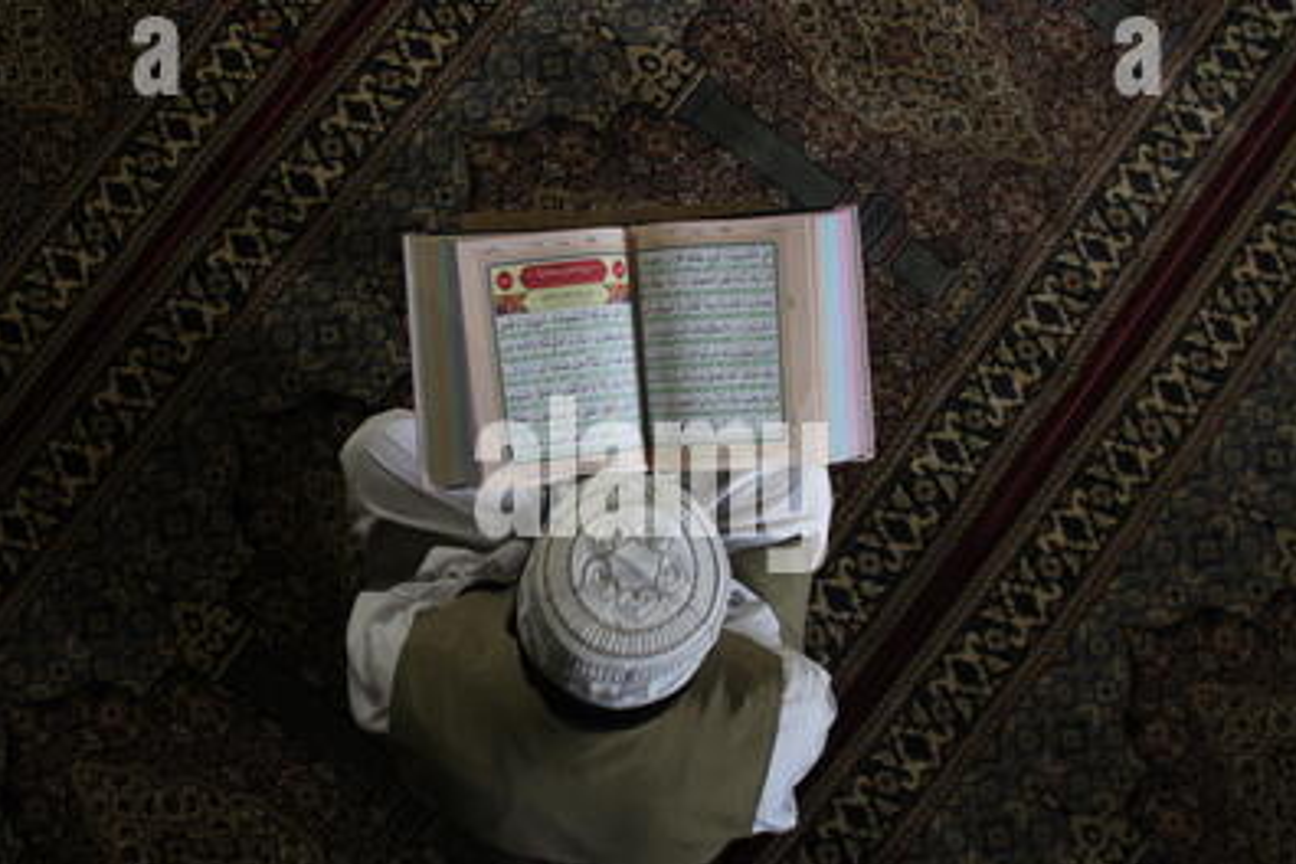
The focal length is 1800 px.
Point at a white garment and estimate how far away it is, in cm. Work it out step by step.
Position in the image: (499, 564)
Edges: (355, 525), (826, 675)
Span in pixels = √((826 − 355)² + (675 − 525)²) = 494 px
Actual span ≈ 48.8 cm
Depth = focal length × actual span ÷ span in pixels = 1800 × 48.8 ÷ 494 = 177.8 cm
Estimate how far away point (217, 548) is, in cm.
215.9
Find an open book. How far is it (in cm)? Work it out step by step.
Position in the image: (639, 335)
Edges: (414, 348), (865, 322)
Span in pixels = √((865 − 414)² + (348 − 322)²) = 452 px
Actual span ≈ 42.7 cm
Depth = focal length × actual span ÷ span in pixels = 1800 × 42.7 ÷ 452 = 170.0 cm
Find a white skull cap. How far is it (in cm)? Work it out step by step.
Position in the image: (623, 590)
Edges: (587, 702), (662, 479)
Span in pixels = √((662 − 587)² + (702 − 479)²) = 235 px
Actual span ≈ 19.1 cm
Depth = focal length × actual span ÷ span in pixels = 1800 × 19.1 ÷ 235 = 146.3 cm
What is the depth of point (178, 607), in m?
2.154
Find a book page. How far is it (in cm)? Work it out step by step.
Position in the image: (554, 335)
Edges: (535, 237), (574, 456)
Span in pixels = √((574 − 535)² + (456 − 237)²) = 222 px
Actual span ≈ 20.9 cm
Depth = focal length × actual span ÷ span in pixels = 1800 × 20.9 ÷ 222 = 169.5 cm
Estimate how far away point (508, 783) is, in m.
1.573
